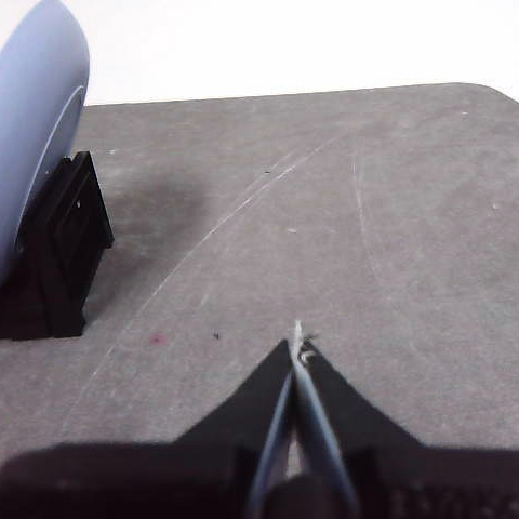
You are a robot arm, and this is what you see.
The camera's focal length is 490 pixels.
Counting only the direction the gripper points, the blue plate @ (1, 172) is ahead of the jaw tips by 12 cm.
In the wrist camera view, aligning the jaws with the blue plate @ (1, 172) takes a move of 14 cm to the left and 3 cm up.
